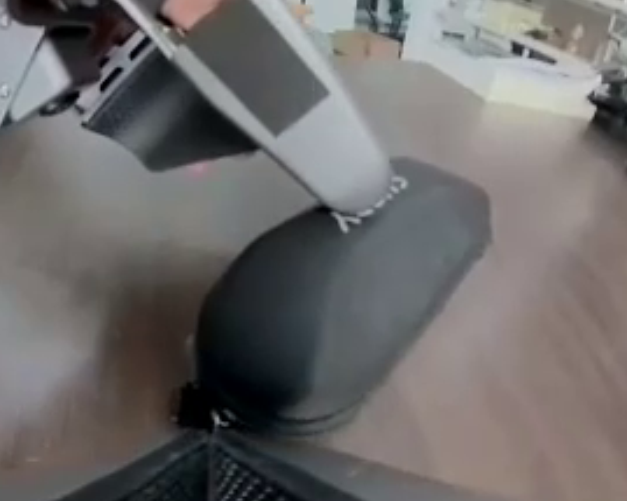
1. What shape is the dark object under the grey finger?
It is elongated with rounded ends and a domed top.
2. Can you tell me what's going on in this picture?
A grey gripper finger reaches over a dark zippered case with pale lettering, which rests on a brown surface in a blurry room.
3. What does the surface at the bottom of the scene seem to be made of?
It looks like brown wood or a wood-look material.
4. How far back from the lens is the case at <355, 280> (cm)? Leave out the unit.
11.4
